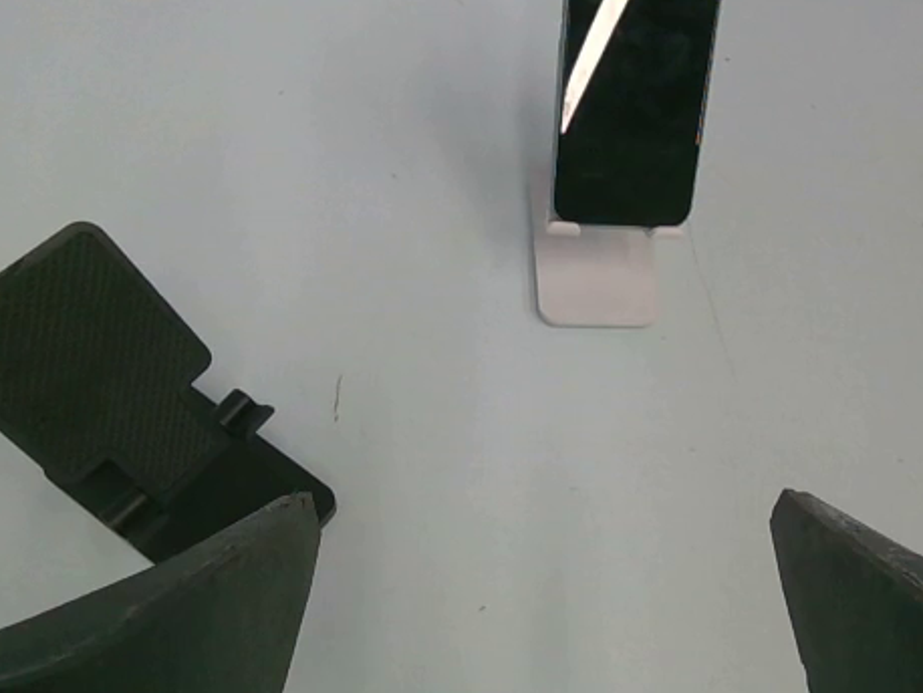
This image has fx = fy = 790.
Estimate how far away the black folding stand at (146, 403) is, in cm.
27.0
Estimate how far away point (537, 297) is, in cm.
42.7
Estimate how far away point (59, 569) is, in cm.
33.3
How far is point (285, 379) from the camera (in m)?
0.387
